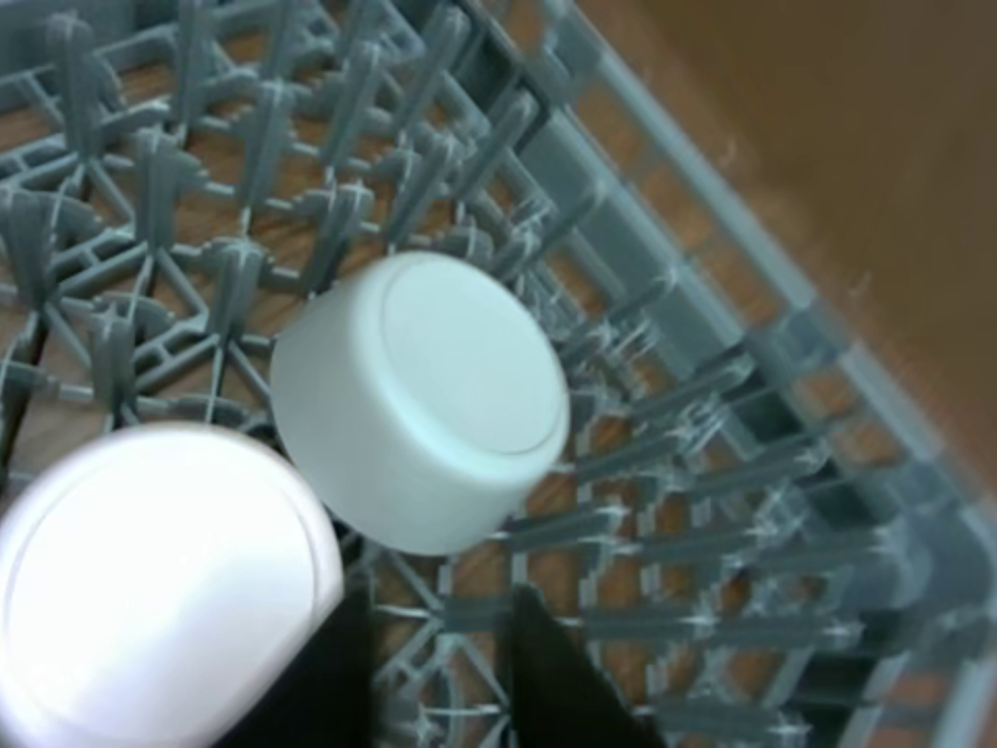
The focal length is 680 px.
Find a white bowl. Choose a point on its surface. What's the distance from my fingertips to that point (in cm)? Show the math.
Where the fingertips would meet: at (436, 618), depth ≈ 9.5 cm
White bowl: at (414, 370), depth ≈ 21.2 cm
Ahead = object depth - fingertip depth = 21.2 - 9.5 = 11.7 cm
Right of the fingertips ≈ -0.7 cm
Down from the fingertips ≈ -3.5 cm
Total distance = √(ahead² + right² + down²) = √(11.7² + (-0.7)² + (-3.5)²) = 12.2 cm
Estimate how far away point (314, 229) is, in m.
0.337
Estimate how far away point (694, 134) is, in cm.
49.1
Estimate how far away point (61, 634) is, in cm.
17.3
